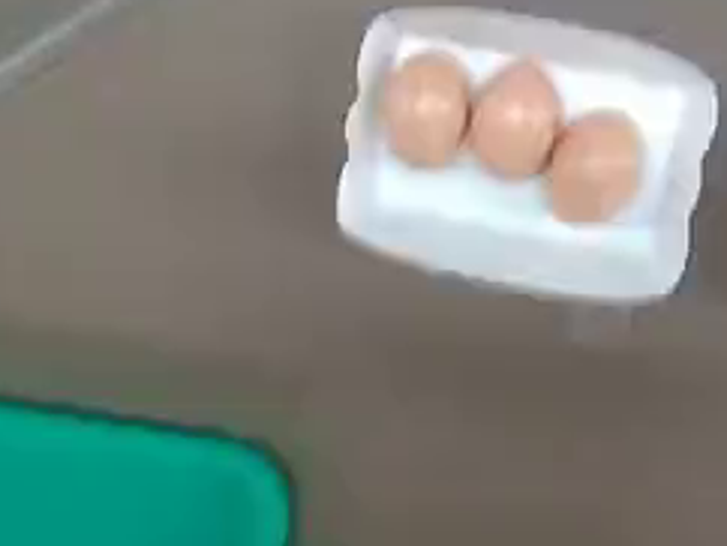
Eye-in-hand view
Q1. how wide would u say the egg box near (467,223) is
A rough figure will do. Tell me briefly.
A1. Close to 176 millimeters.

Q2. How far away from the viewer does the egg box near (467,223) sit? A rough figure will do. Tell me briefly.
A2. That's 575 millimeters.

